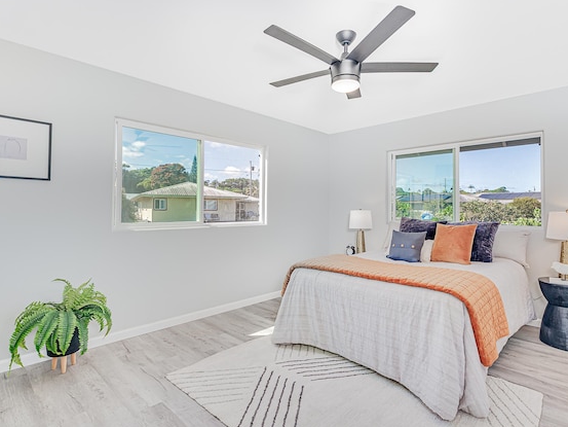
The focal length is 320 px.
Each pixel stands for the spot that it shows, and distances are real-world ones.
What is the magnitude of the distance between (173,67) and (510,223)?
3.79m

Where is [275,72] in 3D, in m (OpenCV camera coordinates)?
(-0.07, -1.27, 2.88)

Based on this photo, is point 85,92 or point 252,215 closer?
point 85,92

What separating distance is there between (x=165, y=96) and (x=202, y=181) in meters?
0.94

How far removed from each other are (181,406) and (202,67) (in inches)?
102

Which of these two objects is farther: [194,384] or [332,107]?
[332,107]

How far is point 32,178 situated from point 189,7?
5.76 feet

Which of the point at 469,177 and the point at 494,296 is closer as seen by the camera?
the point at 494,296

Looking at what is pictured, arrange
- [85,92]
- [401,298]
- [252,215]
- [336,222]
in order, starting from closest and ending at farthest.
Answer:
[401,298]
[85,92]
[252,215]
[336,222]

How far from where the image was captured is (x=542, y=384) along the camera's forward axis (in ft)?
6.89

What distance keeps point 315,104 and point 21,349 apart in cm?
351

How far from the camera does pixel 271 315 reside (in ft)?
11.8

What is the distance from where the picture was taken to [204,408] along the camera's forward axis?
1.93 meters

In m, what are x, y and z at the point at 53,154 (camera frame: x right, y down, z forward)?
(-1.83, -0.47, 2.62)

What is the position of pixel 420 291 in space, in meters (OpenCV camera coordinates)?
(0.89, 0.51, 2.05)

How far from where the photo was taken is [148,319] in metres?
3.14

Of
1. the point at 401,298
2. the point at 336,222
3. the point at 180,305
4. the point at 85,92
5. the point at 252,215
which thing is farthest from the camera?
the point at 336,222

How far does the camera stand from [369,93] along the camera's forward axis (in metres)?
3.36

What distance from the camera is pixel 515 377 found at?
2.21 m

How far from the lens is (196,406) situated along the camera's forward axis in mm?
1953

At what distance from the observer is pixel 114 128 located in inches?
115

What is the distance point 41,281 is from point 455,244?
3542mm

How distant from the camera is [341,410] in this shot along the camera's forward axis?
1869mm
